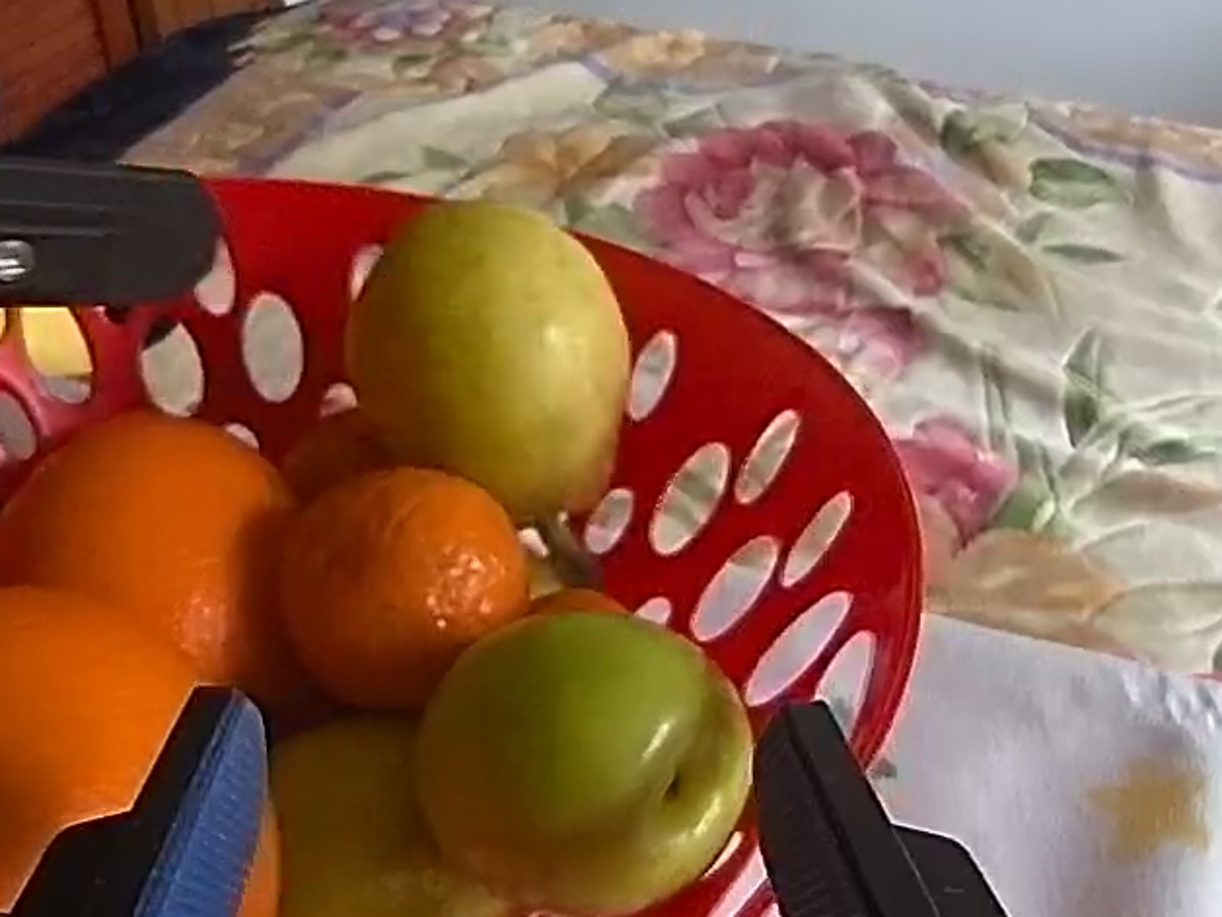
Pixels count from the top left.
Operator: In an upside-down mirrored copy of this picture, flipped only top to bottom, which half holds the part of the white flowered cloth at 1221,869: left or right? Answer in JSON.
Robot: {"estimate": "right"}
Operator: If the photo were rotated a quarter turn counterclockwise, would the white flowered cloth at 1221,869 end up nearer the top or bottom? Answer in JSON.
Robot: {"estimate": "top"}
